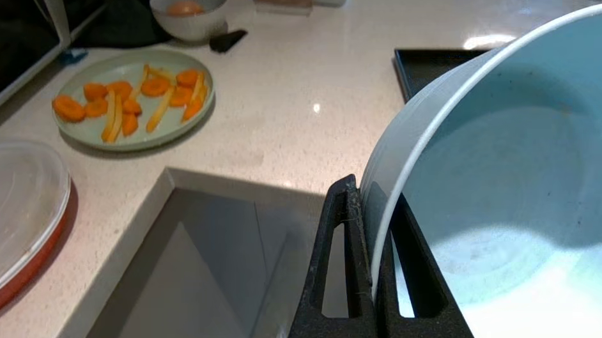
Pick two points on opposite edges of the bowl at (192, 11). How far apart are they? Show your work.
True size: about 10.0 cm
Endpoints: (152, 11), (223, 11)
Size in the image = 223 - 152 = 71 px
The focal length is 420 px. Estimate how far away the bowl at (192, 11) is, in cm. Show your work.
Depth = focal length * true size / size in the image = 420 * 10.0 / 71 = 59.2 cm
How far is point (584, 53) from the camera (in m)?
0.12
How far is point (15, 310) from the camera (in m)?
0.37
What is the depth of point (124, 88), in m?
0.55
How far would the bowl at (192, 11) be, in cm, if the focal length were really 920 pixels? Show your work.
Depth = focal length * true size / size in the image = 920 * 10.0 / 71 = 129.6 cm
